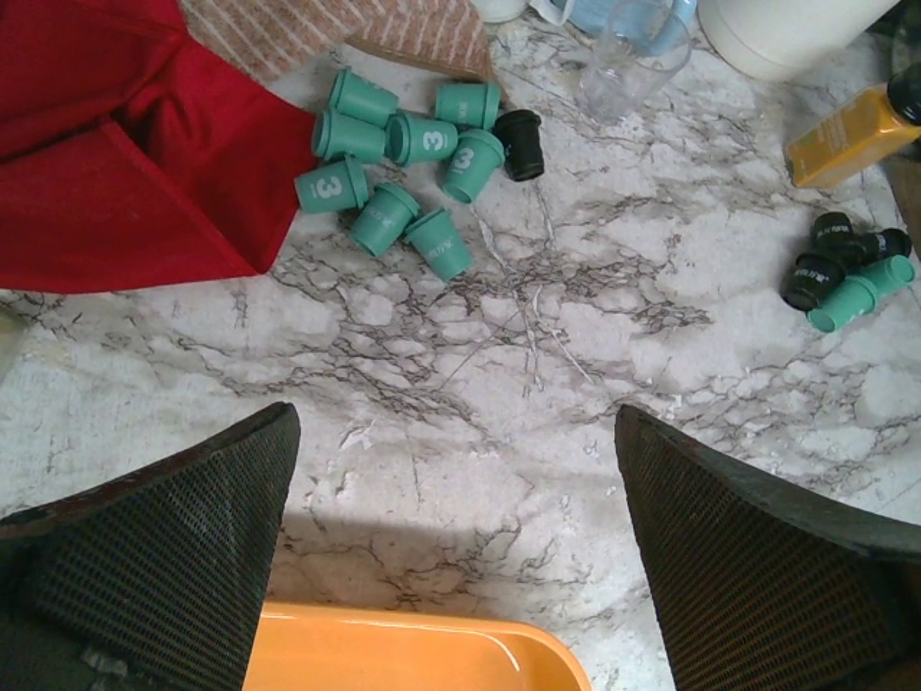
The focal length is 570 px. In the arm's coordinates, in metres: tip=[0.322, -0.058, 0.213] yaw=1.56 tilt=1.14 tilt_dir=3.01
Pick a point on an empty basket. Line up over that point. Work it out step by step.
Empty basket: pixel (419, 661)
Spot straight below the gripper: (368, 457)
Gap right in the picture: about 0.033 m
Gap up in the picture: about -0.117 m
Picture right, in the arm's axes = (cos(yaw), sin(yaw)) = (cos(1.56), sin(1.56)) = (0.011, 1.000)
Picture up, in the arm's axes = (-sin(yaw), cos(yaw)) = (-1.000, 0.011)
Move = gap right * picture right + gap up * picture up = 0.033 * (0.011, 1.000) + (-0.117) * (-1.000, 0.011) = (0.117, 0.032) m
New position = tip + move = (0.322, -0.058) + (0.117, 0.032) = (0.439, -0.026) m
Length of the move = sqrt(0.117^2 + 0.032^2) = 0.121 m
Lined up before the move (within 0.02 m)? 0.121 >= 0.02, so no
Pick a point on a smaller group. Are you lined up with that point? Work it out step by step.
Smaller group: pixel (842, 278)
Spot straight below the gripper: (368, 457)
Gap right in the picture: about 0.360 m
Gap up in the picture: about 0.138 m
Picture right, in the arm's axes = (cos(yaw), sin(yaw)) = (cos(1.56), sin(1.56)) = (0.011, 1.000)
Picture up, in the arm's axes = (-sin(yaw), cos(yaw)) = (-1.000, 0.011)
Move = gap right * picture right + gap up * picture up = 0.360 * (0.011, 1.000) + 0.138 * (-1.000, 0.011) = (-0.134, 0.362) m
New position = tip + move = (0.322, -0.058) + (-0.134, 0.362) = (0.188, 0.304) m
Length of the move = sqrt((-0.134)^2 + 0.362^2) = 0.386 m
Lined up (within 0.02 m)? 0.386 >= 0.02, so no
